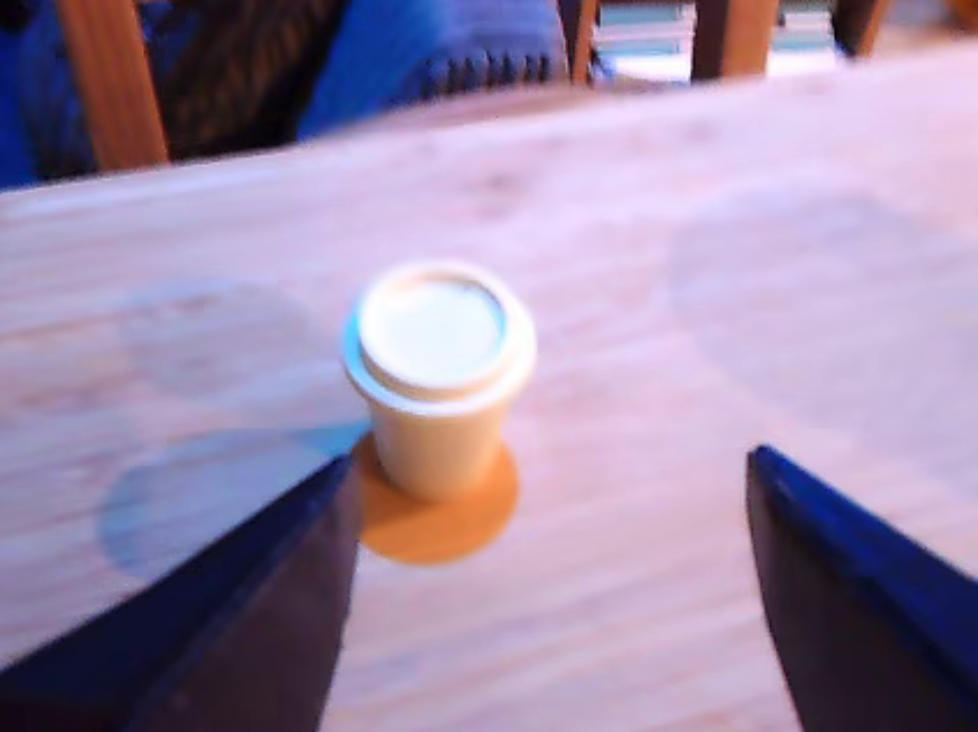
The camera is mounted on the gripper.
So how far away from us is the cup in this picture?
That's 0.196 m.
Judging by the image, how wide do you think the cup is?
Maybe 0.034 m.
